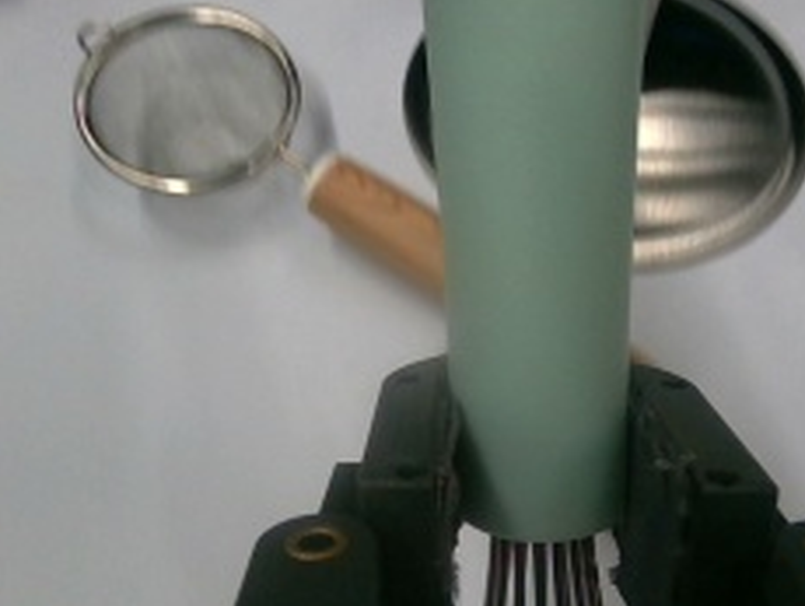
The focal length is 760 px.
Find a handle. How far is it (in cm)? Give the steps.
Pixel: (362, 208)
Edge pixels: (366, 249), (404, 190)
Span in the image = sqrt((404 - 366)^2 + (249 - 190)^2) = 70 px
Actual span: about 2.1 cm
Distance from the camera = focal length * actual span / span in the image = 760 * 2.1 / 70 = 22.8 cm
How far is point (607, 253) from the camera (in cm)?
8.5
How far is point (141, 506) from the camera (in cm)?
21.5
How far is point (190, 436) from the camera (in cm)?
22.4
